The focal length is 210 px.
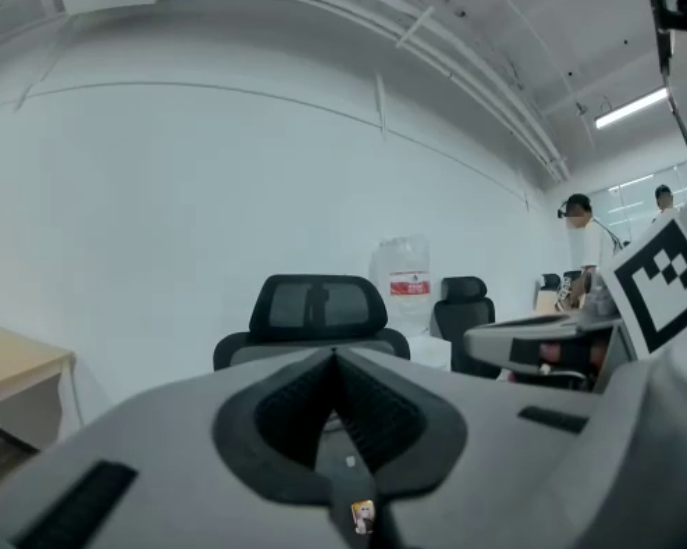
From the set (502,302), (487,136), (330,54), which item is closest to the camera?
(330,54)

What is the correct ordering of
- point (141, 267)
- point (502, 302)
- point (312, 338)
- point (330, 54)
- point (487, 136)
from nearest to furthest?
point (312, 338)
point (141, 267)
point (330, 54)
point (502, 302)
point (487, 136)

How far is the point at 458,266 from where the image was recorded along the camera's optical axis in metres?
1.424

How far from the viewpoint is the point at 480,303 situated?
1.295m

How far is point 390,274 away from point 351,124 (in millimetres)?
957

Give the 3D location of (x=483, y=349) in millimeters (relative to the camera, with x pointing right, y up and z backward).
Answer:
(109, -61, -147)

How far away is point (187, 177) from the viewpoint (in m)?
0.717

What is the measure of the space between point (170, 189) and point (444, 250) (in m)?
1.593

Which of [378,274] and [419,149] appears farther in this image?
[419,149]

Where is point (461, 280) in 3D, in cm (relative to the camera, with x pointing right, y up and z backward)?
(77.3, -4.9, -130.0)

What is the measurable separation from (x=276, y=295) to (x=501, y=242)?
216.9 centimetres

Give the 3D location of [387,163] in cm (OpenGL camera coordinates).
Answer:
(28.4, 69.5, -119.9)

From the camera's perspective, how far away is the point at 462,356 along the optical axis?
3.720 ft

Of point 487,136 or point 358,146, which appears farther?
point 487,136

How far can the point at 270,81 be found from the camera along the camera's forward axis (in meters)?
0.891

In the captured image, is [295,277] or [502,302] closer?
[295,277]

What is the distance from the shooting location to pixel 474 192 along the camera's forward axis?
5.371ft

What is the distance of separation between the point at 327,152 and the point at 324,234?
47.3 cm

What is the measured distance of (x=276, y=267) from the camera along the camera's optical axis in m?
0.881

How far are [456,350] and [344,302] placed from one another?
0.942 metres

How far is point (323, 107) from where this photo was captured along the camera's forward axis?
1.028 m

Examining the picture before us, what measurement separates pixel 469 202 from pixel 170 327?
2.124 metres

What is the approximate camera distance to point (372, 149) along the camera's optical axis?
115.5 centimetres
